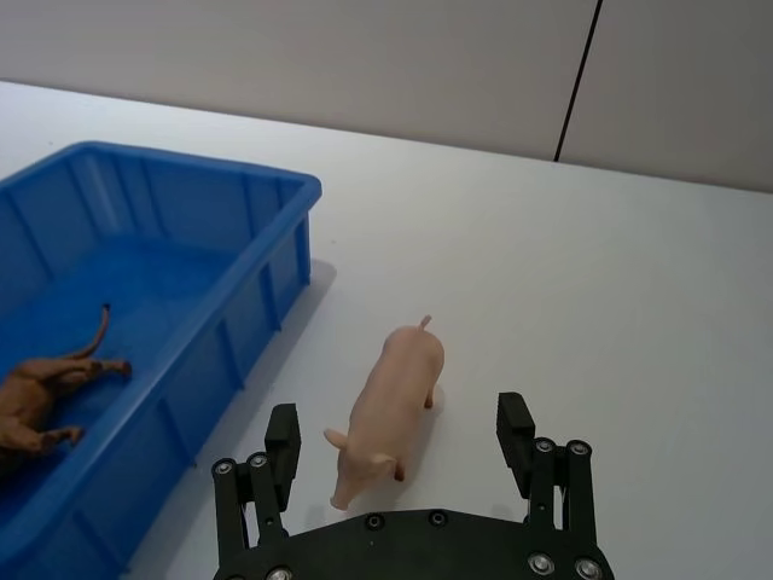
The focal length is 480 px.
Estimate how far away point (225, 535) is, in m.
0.127
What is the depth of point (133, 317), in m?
0.290
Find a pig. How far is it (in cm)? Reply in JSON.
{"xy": [389, 405], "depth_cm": 19.8}
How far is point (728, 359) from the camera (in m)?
0.290
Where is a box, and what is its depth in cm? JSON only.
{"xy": [268, 291], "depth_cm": 26.3}
